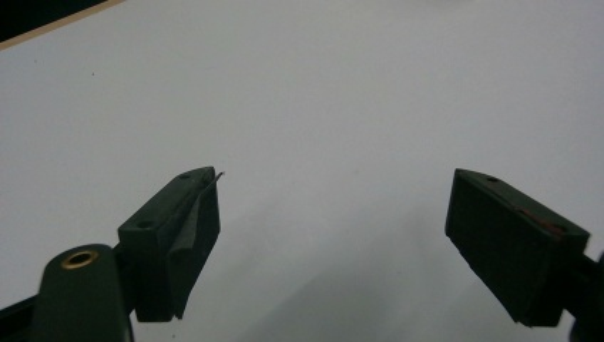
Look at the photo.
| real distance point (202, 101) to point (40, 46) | 22.8 centimetres |
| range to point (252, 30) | 27.1 centimetres |
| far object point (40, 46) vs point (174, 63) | point (40, 46) |
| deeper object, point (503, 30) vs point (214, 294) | point (503, 30) |
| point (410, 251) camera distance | 13.4 centimetres |
